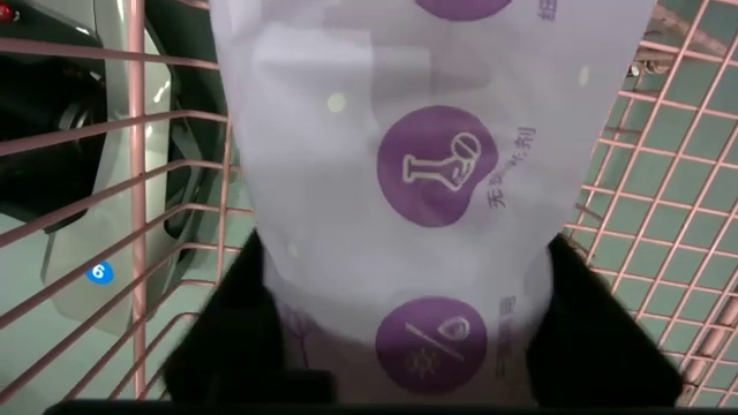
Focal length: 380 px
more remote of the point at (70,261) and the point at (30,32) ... the point at (70,261)
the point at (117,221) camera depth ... 585 millimeters
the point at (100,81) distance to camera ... 578 millimeters
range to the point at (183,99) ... 574 millimeters
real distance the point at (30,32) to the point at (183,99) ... 196 millimeters
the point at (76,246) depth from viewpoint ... 600 millimeters
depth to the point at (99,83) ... 578 millimeters
